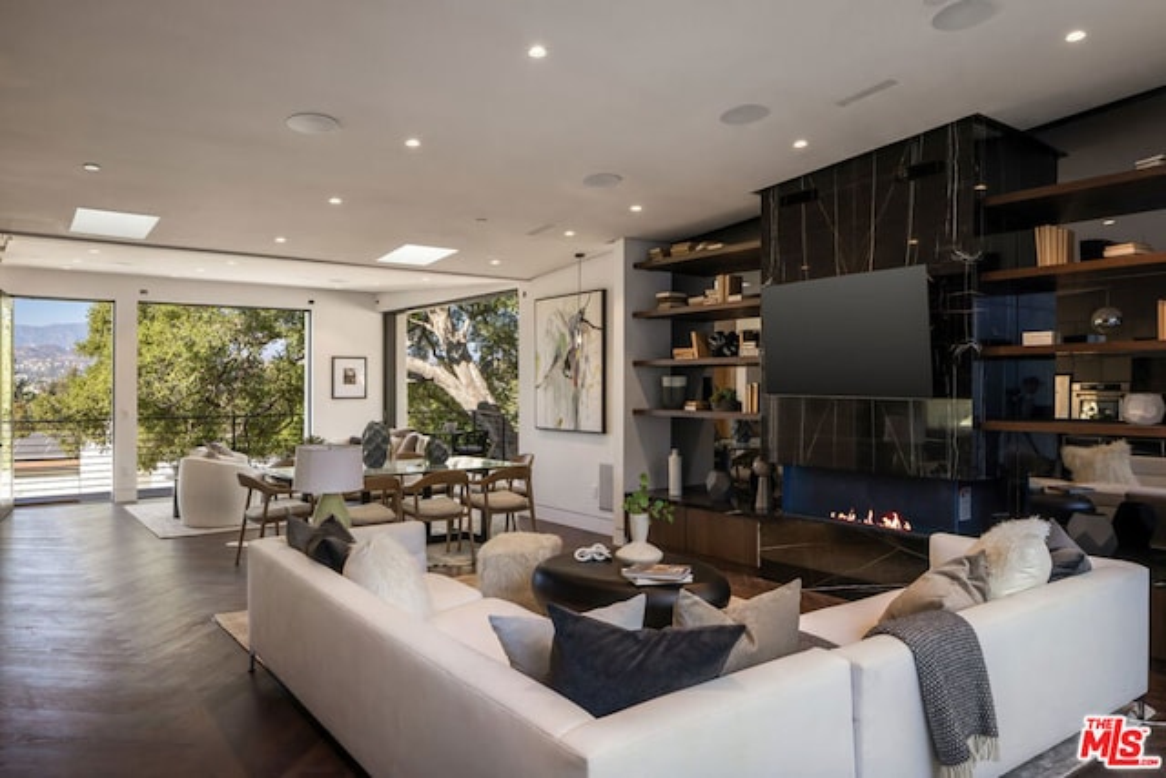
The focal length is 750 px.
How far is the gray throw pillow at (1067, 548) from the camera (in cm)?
304.7
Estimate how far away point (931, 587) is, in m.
2.69
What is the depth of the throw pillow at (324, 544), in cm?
344.5
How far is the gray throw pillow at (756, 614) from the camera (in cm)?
221.1
